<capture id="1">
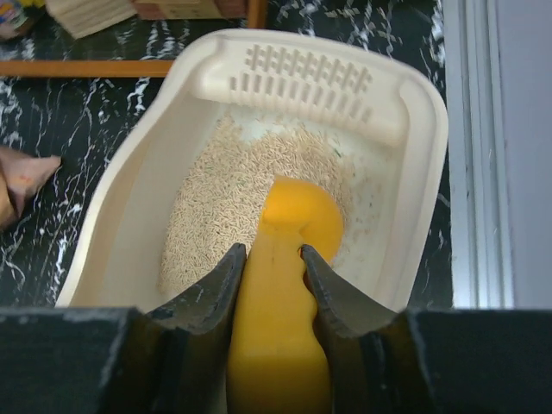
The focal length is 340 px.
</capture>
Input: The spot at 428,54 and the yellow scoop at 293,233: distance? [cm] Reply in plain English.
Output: 36.0 cm or so.
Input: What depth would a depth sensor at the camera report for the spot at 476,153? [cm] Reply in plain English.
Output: Maybe 37.8 cm.
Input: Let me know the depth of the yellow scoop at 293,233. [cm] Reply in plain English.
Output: Somewhere near 15.8 cm.
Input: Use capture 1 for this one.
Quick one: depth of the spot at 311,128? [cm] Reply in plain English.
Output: Approximately 40.3 cm.
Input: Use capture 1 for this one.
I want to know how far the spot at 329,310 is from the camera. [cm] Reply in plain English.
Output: 7.9 cm.
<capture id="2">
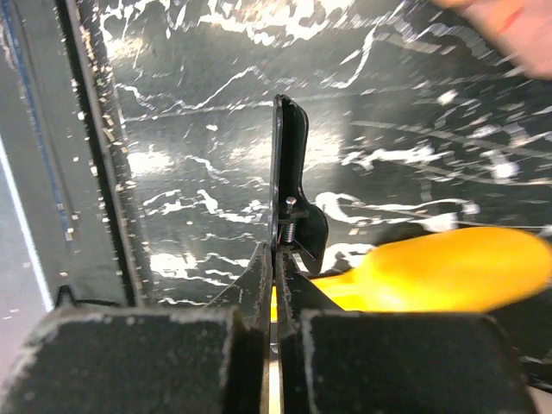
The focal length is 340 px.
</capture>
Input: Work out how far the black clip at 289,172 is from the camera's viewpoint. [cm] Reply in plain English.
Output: The camera is 13.5 cm from the black clip at 289,172.
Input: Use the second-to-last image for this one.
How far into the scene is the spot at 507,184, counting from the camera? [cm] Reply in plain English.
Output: Looks like 36.3 cm.
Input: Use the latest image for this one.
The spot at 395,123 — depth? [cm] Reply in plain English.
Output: The spot at 395,123 sits about 21.8 cm away.
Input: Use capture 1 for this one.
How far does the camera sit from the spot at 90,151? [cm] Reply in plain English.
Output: 44.8 cm, roughly.
